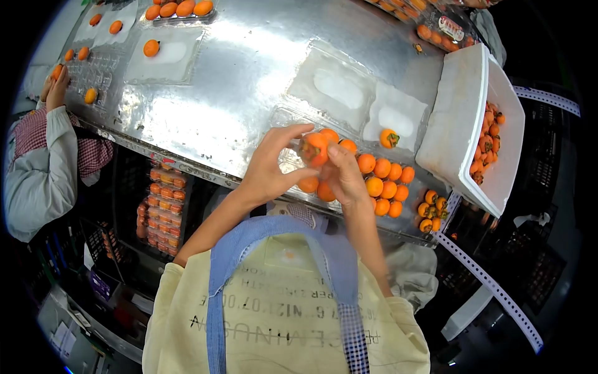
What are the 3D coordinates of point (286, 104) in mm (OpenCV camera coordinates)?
(-22, -178, 399)

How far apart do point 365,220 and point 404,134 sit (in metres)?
0.304

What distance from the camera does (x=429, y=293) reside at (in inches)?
24.95

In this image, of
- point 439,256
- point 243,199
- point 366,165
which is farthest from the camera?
point 439,256

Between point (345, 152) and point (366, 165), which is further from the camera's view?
point (366, 165)

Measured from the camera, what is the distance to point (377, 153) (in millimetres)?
469

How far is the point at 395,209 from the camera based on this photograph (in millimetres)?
491

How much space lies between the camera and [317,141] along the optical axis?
249mm

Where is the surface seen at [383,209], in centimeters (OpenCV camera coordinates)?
(24.0, 6.4, 48.5)

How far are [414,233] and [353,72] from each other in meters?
0.572

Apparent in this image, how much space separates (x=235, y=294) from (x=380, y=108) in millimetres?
473

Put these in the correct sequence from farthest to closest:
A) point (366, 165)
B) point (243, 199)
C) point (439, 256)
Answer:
point (439, 256) > point (366, 165) > point (243, 199)

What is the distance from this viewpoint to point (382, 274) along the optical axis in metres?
0.334

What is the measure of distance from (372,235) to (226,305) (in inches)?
10.49

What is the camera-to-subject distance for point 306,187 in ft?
1.401

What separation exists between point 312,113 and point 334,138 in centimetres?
7.7

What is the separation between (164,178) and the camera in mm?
507

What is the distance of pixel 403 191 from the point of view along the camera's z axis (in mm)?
488

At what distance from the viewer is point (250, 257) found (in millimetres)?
227

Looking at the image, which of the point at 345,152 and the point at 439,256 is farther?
the point at 439,256

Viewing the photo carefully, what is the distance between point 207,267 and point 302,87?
1.293 feet

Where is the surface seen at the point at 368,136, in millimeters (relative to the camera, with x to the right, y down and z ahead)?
(170, -116, 424)
